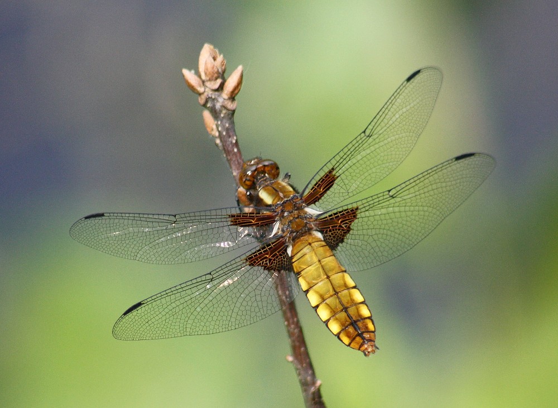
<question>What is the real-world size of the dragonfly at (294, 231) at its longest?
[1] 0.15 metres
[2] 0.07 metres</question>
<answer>2</answer>
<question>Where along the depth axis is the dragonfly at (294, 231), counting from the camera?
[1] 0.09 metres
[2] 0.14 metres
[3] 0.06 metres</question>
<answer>2</answer>
